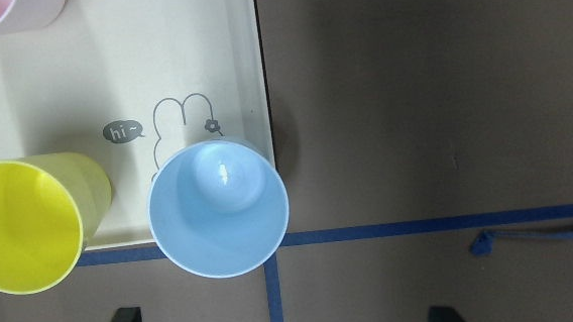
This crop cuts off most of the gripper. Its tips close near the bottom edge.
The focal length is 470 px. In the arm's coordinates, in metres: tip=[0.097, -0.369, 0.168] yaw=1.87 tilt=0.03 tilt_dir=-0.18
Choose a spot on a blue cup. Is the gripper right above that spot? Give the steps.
Blue cup: pixel (217, 207)
Going straight down, the gripper lands at: (278, 228)
Offset right in the image ≈ -0.042 m
Offset up in the image ≈ -0.008 m, ignoring height (the point only appears above the landing spot because of the viewpoint)
Image right, in the arm's axes = (cos(yaw), sin(yaw)) = (cos(1.87), sin(1.87)) = (-0.295, 0.956)
Image up, in the arm's axes = (-sin(yaw), cos(yaw)) = (-0.956, -0.295)
Move = offset right × image right + offset up × image up = -0.042 × (-0.295, 0.956) + (-0.008) × (-0.956, -0.295) = (0.020, -0.038) m
New position = tip + move = (0.097, -0.369) + (0.020, -0.038) = (0.117, -0.407) m
Length of the move = √(0.020² + (-0.038)²) = 0.043 m
Lined up (within 0.02 m)? 0.043 ≥ 0.02, so no
